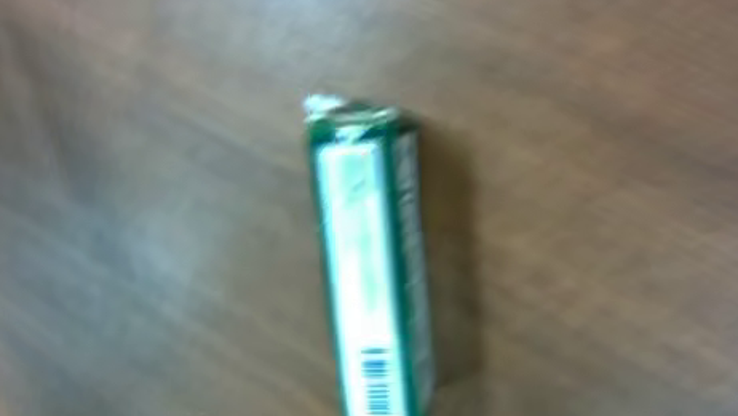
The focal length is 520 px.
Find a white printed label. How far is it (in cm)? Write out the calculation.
Pixel: (352, 175)
Opposite edges: (330, 289), (394, 283)
Apparent size = √((394 − 330)² + (289 − 283)²) = 64 px
Real size ≈ 1.9 cm
Depth = focal length × real size / apparent size = 520 × 1.9 / 64 = 15.4 cm
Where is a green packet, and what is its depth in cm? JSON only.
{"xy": [363, 136], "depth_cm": 13.7}
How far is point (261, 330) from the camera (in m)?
0.205
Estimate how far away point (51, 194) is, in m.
0.227
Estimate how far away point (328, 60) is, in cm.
16.3
